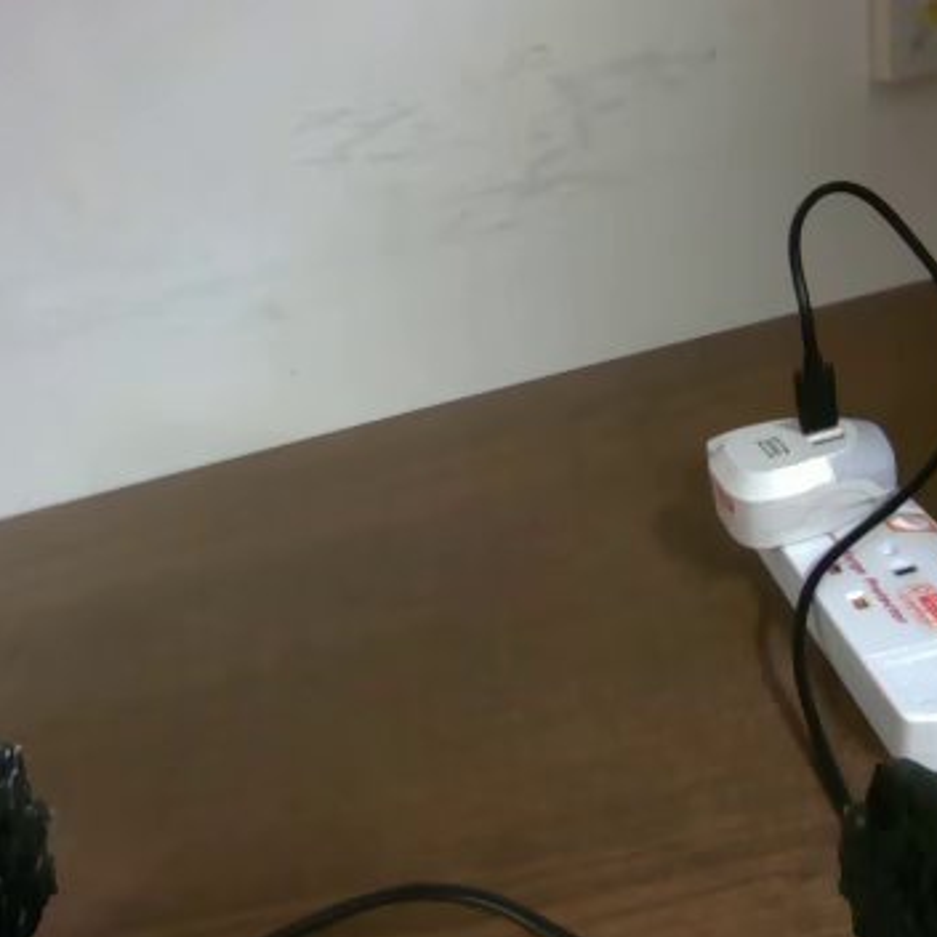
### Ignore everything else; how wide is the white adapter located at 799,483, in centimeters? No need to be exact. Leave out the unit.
5

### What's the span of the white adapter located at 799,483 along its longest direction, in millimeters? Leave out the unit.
71

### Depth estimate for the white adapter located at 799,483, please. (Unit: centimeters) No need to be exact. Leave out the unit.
34

